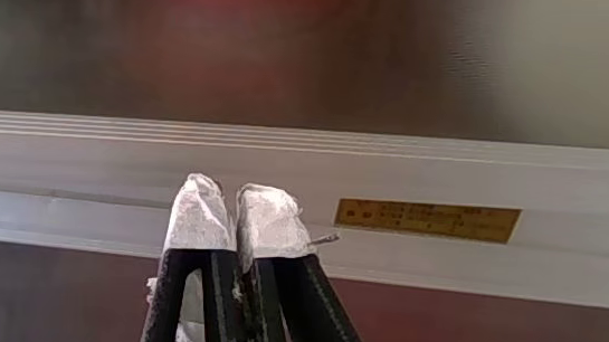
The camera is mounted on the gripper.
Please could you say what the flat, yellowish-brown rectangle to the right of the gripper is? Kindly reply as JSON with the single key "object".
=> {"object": "label"}
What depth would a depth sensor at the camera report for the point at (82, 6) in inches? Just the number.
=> 12.9
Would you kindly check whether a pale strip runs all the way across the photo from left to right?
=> Yes, a pale strip runs all the way across the photo.
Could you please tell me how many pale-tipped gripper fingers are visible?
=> Two fingers
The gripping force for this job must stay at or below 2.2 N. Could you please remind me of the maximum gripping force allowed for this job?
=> 2.2 N
